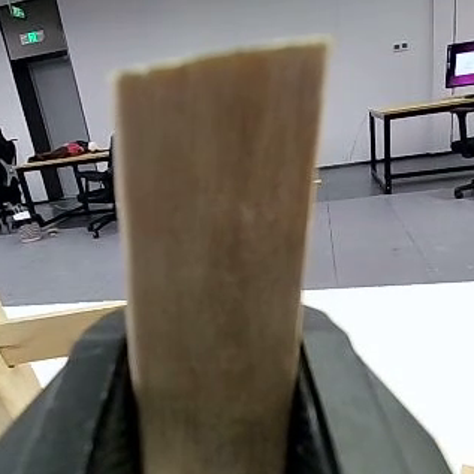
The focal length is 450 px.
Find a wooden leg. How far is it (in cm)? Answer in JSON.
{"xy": [216, 130], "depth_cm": 5.7}
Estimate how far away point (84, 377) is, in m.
0.066
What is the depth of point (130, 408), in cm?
7.0
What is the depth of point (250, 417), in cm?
6.8
